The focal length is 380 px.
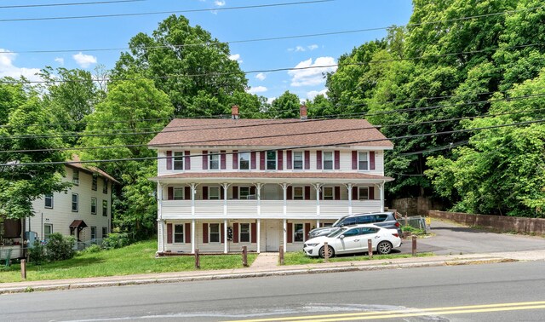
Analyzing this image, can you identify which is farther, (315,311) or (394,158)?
(394,158)

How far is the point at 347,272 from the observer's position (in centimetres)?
1409

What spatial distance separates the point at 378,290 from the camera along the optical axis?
9.78 meters

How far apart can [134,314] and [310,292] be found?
435 cm

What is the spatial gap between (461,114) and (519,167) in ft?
42.2

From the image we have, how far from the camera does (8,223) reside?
2620 centimetres

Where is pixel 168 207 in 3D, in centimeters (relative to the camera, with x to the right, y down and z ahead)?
(-736, 327, 2647)

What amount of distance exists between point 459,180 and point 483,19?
17272 mm

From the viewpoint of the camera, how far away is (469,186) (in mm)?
29156

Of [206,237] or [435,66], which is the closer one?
[206,237]

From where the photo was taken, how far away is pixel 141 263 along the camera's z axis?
19.1m

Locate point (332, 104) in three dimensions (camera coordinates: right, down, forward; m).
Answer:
(8.91, -8.41, 55.69)

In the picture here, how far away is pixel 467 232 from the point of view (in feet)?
84.9

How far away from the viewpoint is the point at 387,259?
15922 millimetres

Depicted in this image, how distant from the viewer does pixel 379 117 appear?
144 ft

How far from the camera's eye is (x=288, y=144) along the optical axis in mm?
28266

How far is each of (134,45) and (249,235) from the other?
1534 inches

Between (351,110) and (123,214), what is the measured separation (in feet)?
105

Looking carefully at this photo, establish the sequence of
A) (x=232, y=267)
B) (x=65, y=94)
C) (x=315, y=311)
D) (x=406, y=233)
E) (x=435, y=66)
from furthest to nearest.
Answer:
(x=65, y=94), (x=435, y=66), (x=406, y=233), (x=232, y=267), (x=315, y=311)

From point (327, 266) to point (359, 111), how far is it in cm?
3933

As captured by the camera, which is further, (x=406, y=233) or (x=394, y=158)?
(x=394, y=158)

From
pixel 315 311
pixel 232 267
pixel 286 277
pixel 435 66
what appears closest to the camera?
pixel 315 311

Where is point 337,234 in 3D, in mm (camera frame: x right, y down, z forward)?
(3172, 3586, 18266)
